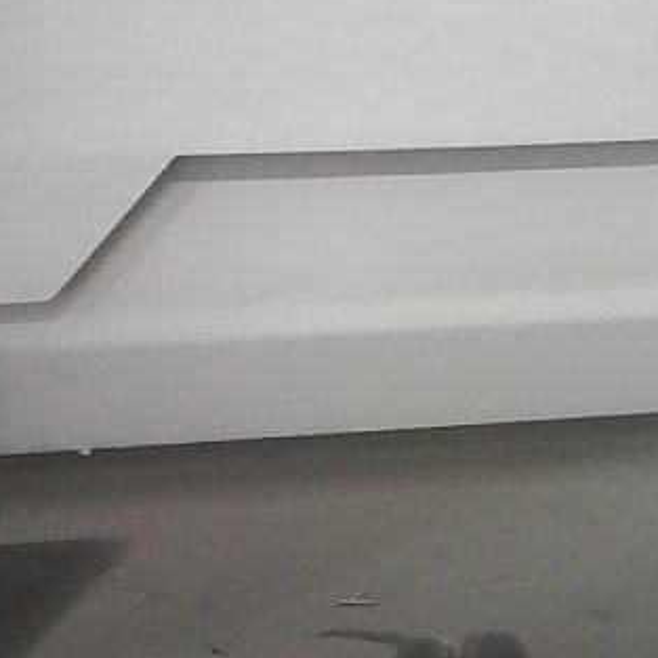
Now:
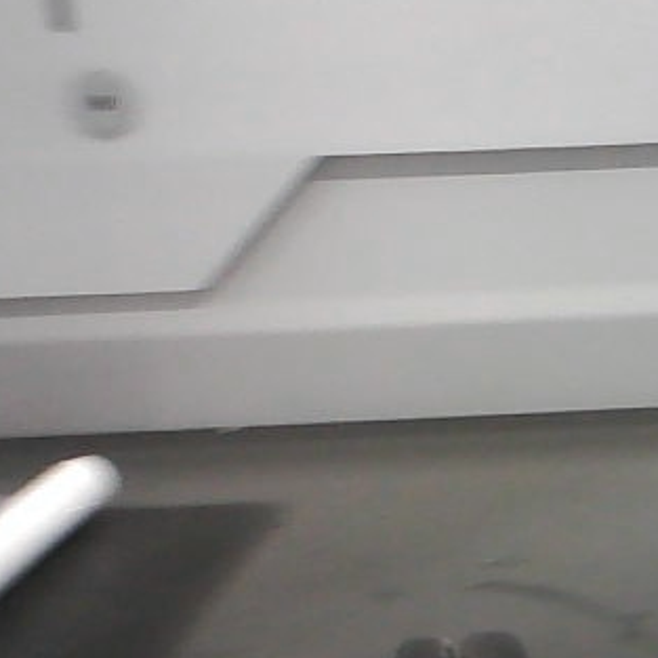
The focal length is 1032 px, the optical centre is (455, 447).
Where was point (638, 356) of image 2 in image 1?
[522, 367]
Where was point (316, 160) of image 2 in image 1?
[174, 161]
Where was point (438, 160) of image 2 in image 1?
[303, 161]
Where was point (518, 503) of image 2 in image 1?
[383, 532]
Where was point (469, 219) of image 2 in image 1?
[339, 224]
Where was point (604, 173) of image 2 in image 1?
[481, 175]
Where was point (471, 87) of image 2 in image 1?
[336, 83]
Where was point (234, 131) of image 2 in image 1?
[75, 128]
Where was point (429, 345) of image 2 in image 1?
[301, 359]
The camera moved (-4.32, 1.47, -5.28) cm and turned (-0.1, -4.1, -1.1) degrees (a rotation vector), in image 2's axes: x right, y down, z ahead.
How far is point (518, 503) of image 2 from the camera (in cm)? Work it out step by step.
Same point in image 1: (383, 532)
Lens distortion: small
Corrected for the turn = (383, 532) rotated by (0.1, 4.1, 1.1) degrees = (455, 529)
Shift in x = 455 − 518 = -63 px
Pixels from centre = 455 − 455 = 0 px
Depth = (focal length × move right − pixels from centre × move ahead) / shift = (1032 × (-4.32) − 0 × (-5.28)) / (-63) = (-4458.24 − 0) / (-63) = -4458.24 / (-63) = 70.8 cm
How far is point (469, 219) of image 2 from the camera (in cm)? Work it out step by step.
Same point in image 1: (339, 224)
Lens distortion: small
Corrected for the turn = (339, 224) rotated by (0.1, 4.1, 1.1) degrees = (418, 222)
Shift in x = 418 − 469 = -51 px
Pixels from centre = 418 − 455 = -37 px
Depth = (focal length × move right − pixels from centre × move ahead) / shift = (1032 × (-4.32) − (-37) × (-5.28)) / (-51) = (-4458.24 − 195.36) / (-51) = -4653.6 / (-51) = 91.2 cm
